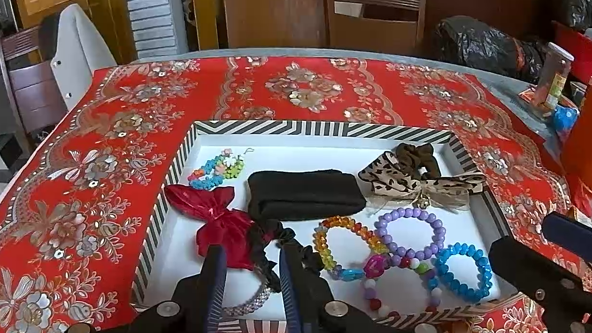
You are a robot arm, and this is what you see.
[request] To get the leopard-print bow located at <418, 186> sliding away from the red bow located at <220, 220>, which side of it do I hit, right or left, camera view?
[reply] left
[request] To slide the leopard-print bow located at <418, 186> to the horizontal centre of the photo, which way should it move, right or left?
[reply] left
